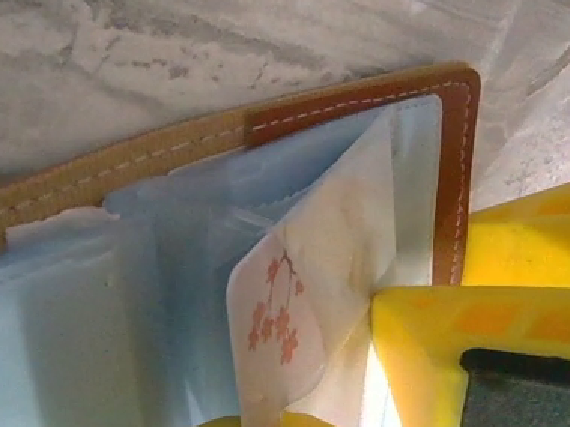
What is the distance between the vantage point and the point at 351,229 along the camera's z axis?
0.099 metres

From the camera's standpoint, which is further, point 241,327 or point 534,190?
point 534,190

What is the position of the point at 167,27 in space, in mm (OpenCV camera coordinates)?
(-16, -24, 78)

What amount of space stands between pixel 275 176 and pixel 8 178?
3.8cm

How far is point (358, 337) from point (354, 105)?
4.2cm

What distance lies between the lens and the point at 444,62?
0.124 metres

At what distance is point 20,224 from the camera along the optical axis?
0.068 meters

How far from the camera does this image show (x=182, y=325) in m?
0.081

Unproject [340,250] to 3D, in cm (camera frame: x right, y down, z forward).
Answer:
(0.9, 0.6, 9.6)

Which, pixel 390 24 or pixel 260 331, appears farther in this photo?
pixel 390 24

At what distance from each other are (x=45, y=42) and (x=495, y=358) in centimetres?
7.4

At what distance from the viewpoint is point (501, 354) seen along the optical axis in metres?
0.088

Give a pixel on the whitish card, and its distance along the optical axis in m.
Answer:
[310, 295], 0.089 m

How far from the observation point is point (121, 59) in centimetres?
7.5

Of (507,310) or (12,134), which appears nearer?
(12,134)

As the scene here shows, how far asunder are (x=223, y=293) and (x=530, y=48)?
0.110 metres

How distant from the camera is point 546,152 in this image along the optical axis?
0.581ft

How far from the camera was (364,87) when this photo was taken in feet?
0.342
